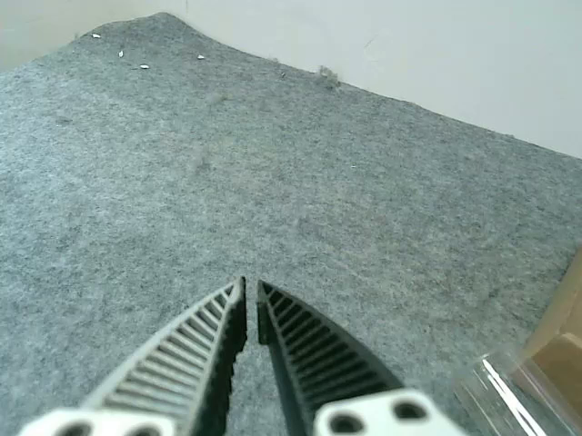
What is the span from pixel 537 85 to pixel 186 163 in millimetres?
394

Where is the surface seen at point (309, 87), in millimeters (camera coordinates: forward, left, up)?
(500, -25, 164)

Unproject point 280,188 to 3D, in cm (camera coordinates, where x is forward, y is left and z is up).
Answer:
(37.4, 0.8, 3.0)

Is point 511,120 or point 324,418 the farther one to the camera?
point 511,120

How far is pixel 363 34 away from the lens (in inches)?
20.57

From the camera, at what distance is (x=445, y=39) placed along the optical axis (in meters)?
0.48

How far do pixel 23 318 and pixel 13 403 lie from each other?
5.4 centimetres

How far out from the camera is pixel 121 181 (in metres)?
0.35

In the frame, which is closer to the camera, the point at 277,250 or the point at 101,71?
the point at 277,250

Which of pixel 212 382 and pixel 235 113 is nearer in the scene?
pixel 212 382

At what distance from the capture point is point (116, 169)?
1.188ft

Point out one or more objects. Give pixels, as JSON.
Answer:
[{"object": "clear bottle", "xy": [515, 390]}]

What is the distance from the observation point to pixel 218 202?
351 millimetres

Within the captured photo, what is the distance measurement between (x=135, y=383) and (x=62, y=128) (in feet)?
1.27

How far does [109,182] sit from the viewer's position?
0.35 meters

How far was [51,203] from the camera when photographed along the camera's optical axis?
32.2cm

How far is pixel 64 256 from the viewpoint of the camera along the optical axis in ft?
0.93

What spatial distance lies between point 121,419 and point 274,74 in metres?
0.49
